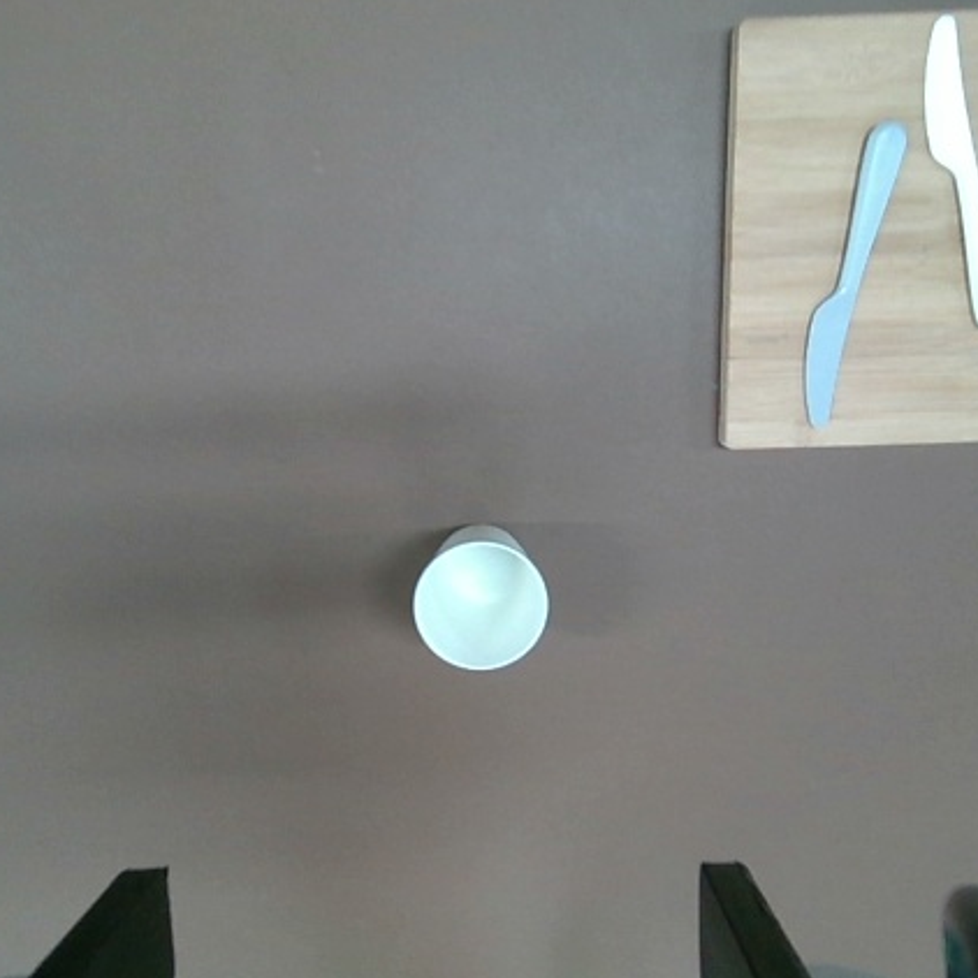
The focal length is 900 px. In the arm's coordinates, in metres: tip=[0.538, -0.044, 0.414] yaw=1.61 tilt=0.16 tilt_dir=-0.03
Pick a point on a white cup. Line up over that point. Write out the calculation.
White cup: pixel (480, 606)
Spot straight below the gripper: (477, 466)
Offset right in the picture ≈ 0.001 m
Offset up in the picture ≈ -0.079 m
Picture right, in the arm's axes = (cos(yaw), sin(yaw)) = (cos(1.61), sin(1.61)) = (-0.039, 0.999)
Picture up, in the arm's axes = (-sin(yaw), cos(yaw)) = (-0.999, -0.039)
Move = offset right × picture right + offset up × picture up = 0.001 × (-0.039, 0.999) + (-0.079) × (-0.999, -0.039) = (0.079, 0.004) m
Goal = tip + move = (0.538, -0.044) + (0.079, 0.004) = (0.617, -0.040) m
Distance to move = √(0.079² + 0.004²) = 0.079 m
Lined up to begin with (within 0.02 m)? 0.079 ≥ 0.02, so no
